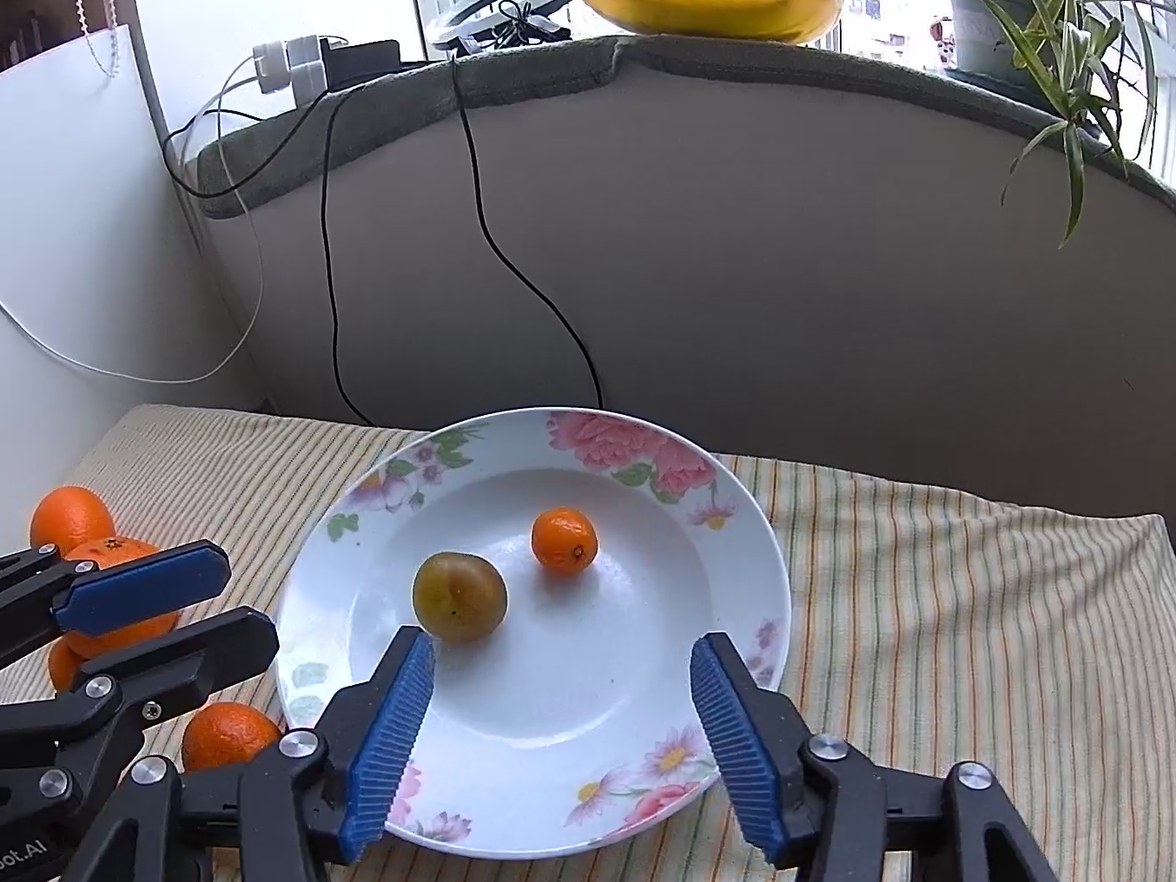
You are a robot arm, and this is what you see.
The yellow-green round fruit at <460, 599>: which way does the white floral plate at <640, 637> have to move to get there, right or left?
left

the move from the small tangerine at <563, 539> to the white floral plate at <640, 637> in camera left/right, up/down, forward/back? In cm, please.
right: 2.7, down: 3.4, back: 1.2

Does the small tangerine at <563, 539> come in narrower than 5 cm?
Yep

